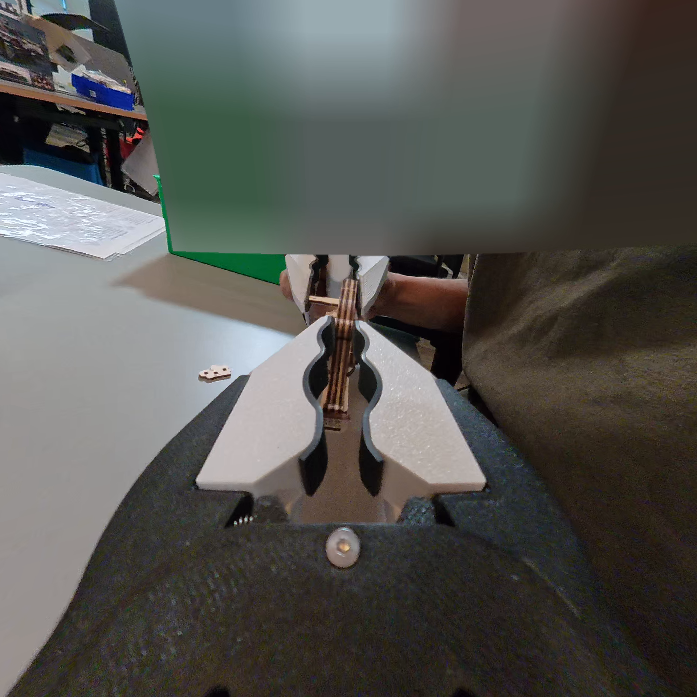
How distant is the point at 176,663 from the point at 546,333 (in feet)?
0.747

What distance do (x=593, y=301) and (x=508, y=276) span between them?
0.092 m

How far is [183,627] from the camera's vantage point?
0.136ft

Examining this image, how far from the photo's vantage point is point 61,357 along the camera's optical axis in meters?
0.233

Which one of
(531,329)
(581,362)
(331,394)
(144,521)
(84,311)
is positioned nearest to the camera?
(144,521)

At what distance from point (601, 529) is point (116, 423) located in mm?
288

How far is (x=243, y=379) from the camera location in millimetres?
93

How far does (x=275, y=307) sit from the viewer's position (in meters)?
0.405

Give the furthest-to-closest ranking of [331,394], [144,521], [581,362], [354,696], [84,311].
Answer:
[84,311]
[581,362]
[331,394]
[144,521]
[354,696]

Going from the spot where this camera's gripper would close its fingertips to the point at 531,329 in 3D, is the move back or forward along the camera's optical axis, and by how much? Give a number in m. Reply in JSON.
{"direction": "forward", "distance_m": 0.058}

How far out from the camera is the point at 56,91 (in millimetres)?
1797

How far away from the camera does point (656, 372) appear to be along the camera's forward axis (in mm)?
129

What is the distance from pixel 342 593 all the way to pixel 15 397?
270mm

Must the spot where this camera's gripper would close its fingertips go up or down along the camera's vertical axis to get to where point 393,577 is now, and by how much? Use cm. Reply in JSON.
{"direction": "down", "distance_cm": 5.1}

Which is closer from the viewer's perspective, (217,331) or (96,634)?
(96,634)

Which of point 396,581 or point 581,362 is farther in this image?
point 581,362

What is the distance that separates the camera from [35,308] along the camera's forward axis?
10.54 inches

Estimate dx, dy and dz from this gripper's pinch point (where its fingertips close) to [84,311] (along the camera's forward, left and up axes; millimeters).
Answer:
(131, 256, 22)

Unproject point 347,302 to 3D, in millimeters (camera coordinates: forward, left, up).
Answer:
(157, 1, 25)

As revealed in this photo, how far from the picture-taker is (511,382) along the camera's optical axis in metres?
0.212

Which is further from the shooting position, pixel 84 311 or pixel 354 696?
pixel 84 311

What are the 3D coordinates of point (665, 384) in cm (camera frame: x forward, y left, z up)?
(12.4, -13.4, -1.5)

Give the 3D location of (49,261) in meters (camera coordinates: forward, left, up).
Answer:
(0.331, 0.338, 0.098)

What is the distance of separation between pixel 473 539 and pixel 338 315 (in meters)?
0.117

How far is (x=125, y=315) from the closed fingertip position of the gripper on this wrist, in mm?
270

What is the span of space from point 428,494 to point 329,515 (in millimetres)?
159

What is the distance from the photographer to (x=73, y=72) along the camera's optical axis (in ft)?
6.421
